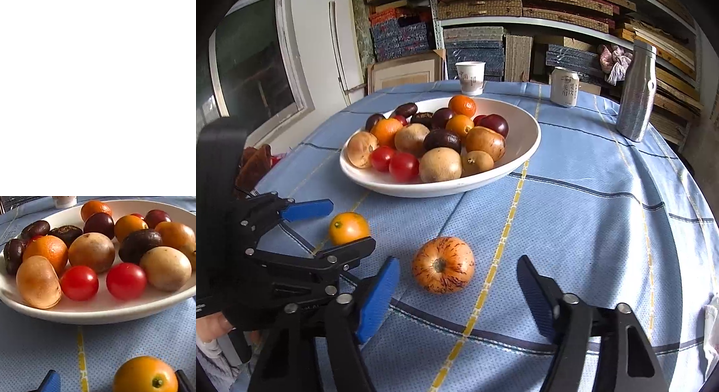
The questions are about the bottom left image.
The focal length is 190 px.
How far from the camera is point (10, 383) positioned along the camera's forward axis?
0.131 m

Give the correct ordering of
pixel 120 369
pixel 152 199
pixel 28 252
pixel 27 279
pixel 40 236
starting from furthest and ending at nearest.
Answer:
pixel 152 199
pixel 40 236
pixel 28 252
pixel 27 279
pixel 120 369

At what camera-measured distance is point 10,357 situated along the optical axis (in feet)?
0.488

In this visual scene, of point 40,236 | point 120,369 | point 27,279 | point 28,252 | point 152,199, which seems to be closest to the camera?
point 120,369

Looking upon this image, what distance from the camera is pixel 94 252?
0.175 m

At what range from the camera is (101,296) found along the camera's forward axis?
0.168 m

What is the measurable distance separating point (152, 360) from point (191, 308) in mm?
84

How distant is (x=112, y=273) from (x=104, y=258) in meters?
0.034

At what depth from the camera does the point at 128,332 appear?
0.150 meters

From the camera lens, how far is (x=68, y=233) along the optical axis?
9.38 inches

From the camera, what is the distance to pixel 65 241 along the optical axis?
235 mm

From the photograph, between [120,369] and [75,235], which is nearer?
[120,369]

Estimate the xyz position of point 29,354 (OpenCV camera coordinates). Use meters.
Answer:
(-0.058, 0.048, 0.148)

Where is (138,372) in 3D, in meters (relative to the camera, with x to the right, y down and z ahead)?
(0.020, 0.039, 0.090)

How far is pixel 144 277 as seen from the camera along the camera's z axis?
0.149 m

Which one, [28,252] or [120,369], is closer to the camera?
[120,369]

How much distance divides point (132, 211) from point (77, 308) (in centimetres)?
20.9

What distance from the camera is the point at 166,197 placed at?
1.391ft

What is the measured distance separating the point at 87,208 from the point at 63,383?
0.233 m

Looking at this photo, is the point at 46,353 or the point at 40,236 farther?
the point at 40,236

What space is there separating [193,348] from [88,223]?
0.587 feet

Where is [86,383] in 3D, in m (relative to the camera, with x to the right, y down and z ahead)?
(-0.009, 0.061, 0.124)

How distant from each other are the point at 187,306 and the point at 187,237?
7.1 cm
